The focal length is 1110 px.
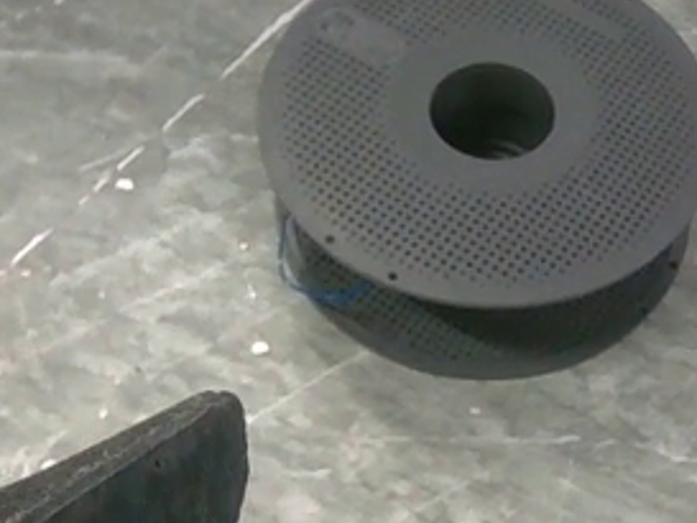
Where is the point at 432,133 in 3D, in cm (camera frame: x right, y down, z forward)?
(3.7, -5.5, 48.0)

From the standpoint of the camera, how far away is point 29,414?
1.637ft

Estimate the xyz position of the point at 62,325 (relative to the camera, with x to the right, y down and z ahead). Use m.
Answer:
(-0.120, 0.028, 0.521)

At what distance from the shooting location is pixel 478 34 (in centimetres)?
50.8

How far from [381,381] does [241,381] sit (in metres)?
0.059

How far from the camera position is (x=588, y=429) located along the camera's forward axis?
1.546 feet

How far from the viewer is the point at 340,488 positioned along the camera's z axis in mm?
468

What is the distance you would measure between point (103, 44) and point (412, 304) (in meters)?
0.230

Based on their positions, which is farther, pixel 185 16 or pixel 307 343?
pixel 185 16

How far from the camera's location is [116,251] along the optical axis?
21.25 inches

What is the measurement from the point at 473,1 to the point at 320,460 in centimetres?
22.0

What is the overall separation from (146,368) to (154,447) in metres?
0.385

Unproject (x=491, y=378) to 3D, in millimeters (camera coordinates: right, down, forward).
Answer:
(63, 52, 487)

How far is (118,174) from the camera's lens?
564 millimetres

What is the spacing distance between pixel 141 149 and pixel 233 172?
0.046m

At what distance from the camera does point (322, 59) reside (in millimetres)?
503

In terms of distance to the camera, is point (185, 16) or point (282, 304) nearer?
point (282, 304)

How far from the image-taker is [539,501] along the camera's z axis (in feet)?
1.496

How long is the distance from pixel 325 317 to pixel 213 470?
370mm

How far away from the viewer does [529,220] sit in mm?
452
